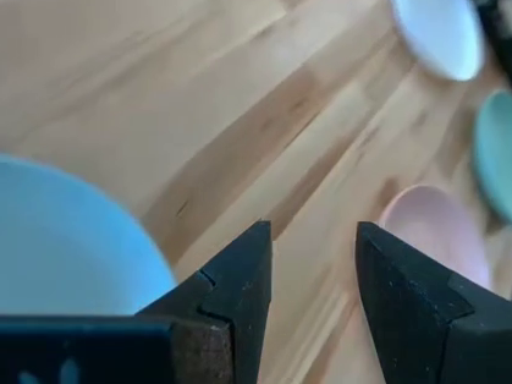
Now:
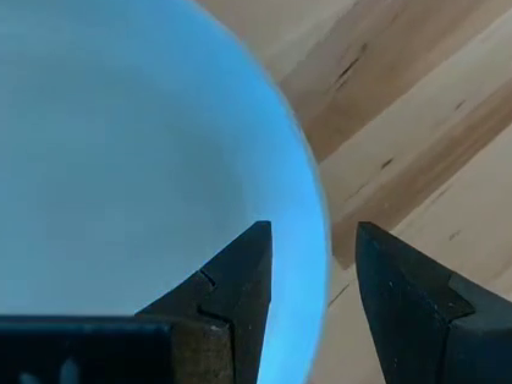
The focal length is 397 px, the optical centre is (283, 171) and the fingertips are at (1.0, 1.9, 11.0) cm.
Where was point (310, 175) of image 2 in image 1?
[169, 273]
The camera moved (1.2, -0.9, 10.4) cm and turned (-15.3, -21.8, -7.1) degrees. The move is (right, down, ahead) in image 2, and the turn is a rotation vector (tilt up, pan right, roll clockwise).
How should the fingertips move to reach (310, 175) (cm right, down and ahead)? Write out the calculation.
Match in image 1: (169, 273)
Lens distortion: small
Without the rotation = (169, 273) rotated by (15.3, 21.8, 7.1) degrees = (320, 158)
Shift in y = 158 - 175 = -17 px
Pixels from centre = 158 - 171 = -13 px
Depth = (focal length * move down - pixels from centre * move ahead) / shift = (397 * (-0.9) - (-13) * 10.4) / (-17) = (-357.3 - (-135.2)) / (-17) = -222.1 / (-17) = 13.1 cm
Right of the camera = (x - centre x) * depth / focal length = (310 - 283) * 13.1 / 397 = 0.9 cm
Down from the camera = (y - centre y) * depth / focal length = (175 - 171) * 13.1 / 397 = 0.1 cm
From the fingertips = (right, down, depth) - fingertips = (0.9, 0.1, 13.1) - (1.0, 1.9, 11.0) = (-0.1, -1.8, 2.1) cm
Would the fingertips close on that exact spot? no
